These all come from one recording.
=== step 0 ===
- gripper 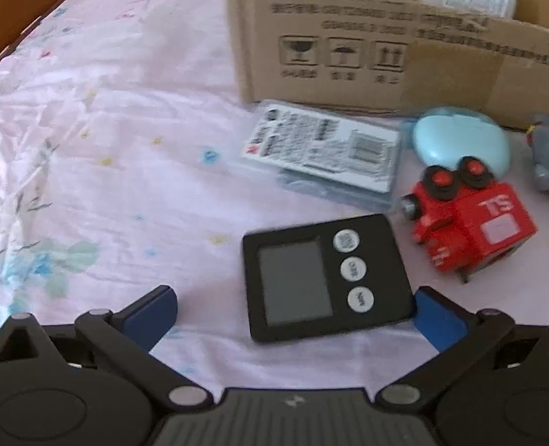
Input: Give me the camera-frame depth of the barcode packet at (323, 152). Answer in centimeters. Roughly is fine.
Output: 18 centimetres
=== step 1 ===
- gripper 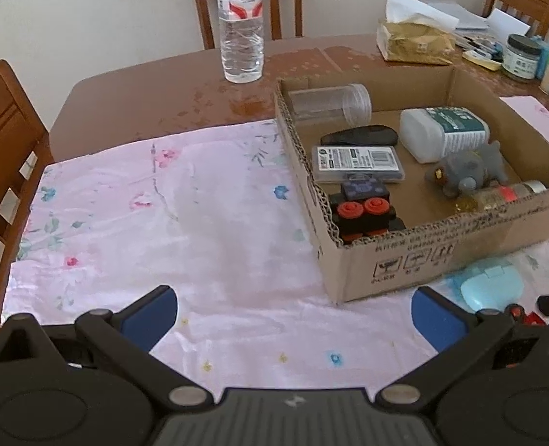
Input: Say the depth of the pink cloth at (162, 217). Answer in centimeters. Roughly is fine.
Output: 33 centimetres
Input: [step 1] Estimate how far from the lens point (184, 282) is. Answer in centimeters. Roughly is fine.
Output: 29 centimetres
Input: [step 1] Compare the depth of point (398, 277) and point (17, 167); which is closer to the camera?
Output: Point (398, 277)
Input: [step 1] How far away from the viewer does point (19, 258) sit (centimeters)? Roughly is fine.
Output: 31 centimetres
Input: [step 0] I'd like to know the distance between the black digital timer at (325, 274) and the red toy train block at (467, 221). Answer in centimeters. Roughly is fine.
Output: 6 centimetres
